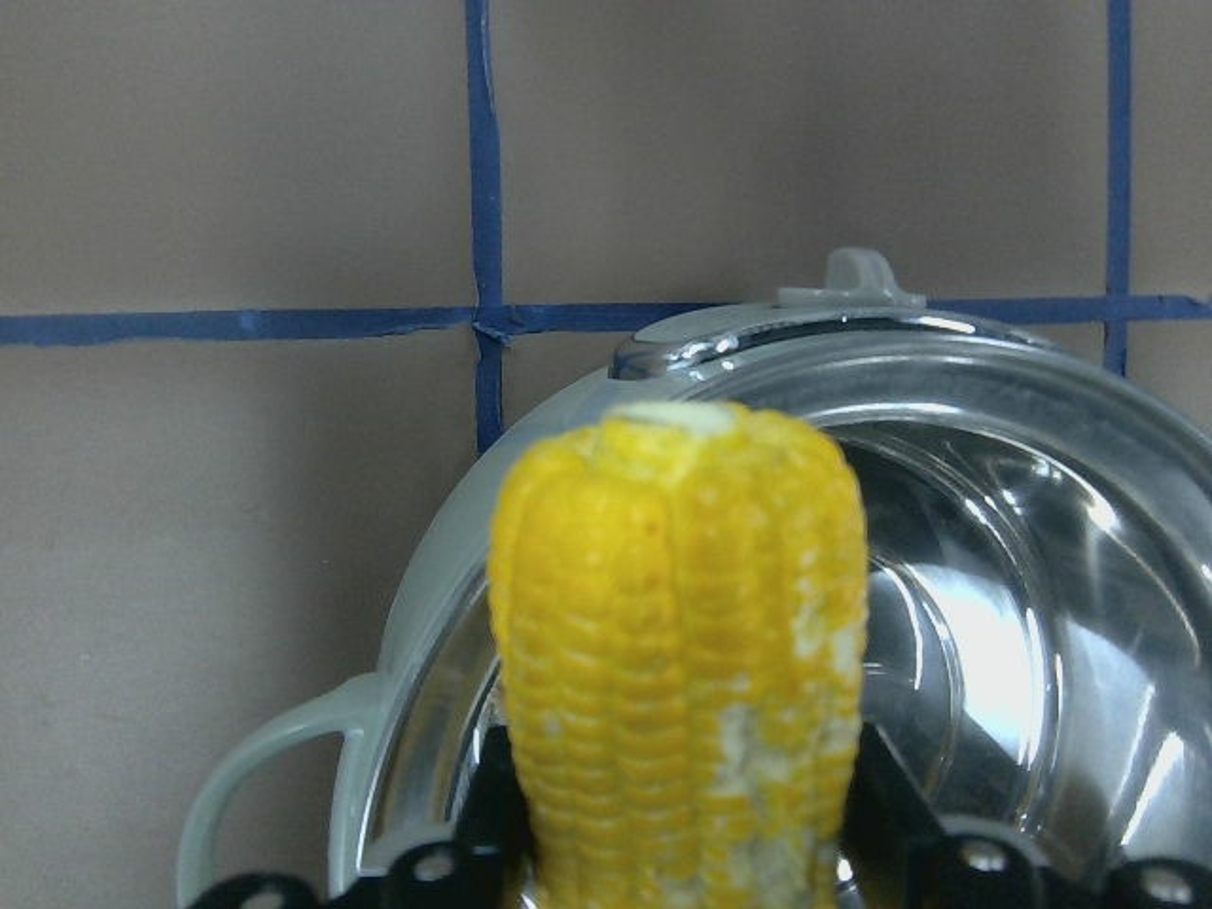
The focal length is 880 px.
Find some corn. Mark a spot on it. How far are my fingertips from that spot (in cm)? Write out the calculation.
Where the fingertips would meet: at (679, 773), depth ≈ 16.0 cm
Corn: at (678, 553), depth ≈ 12.1 cm
Ahead = object depth − fingertip depth = 12.1 − 16.0 = -3.9 cm
Right of the fingertips ≈ -0.3 cm
Down from the fingertips ≈ -4.4 cm
Distance = √(ahead² + right² + down²) = √((-3.9)² + (-0.3)² + (-4.4)²) = 5.9 cm
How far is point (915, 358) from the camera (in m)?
0.189
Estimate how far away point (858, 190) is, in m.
0.317
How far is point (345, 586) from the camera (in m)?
0.300
